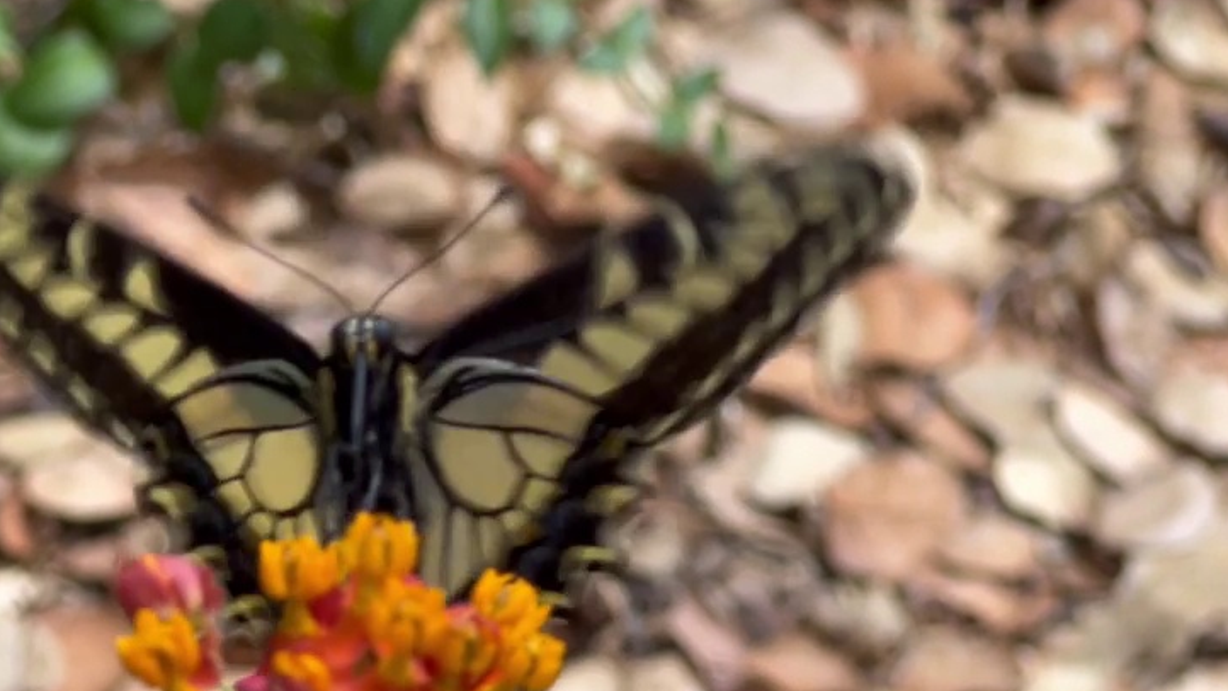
**Question:** Give the depth of the butterfly relative to the camera. I need it in cm. Return JSON.
**Answer:** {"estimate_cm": 30}

**Question:** How far from the camera would you say the orange flower cluster is (cm)? Return JSON.
**Answer:** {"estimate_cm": 22}

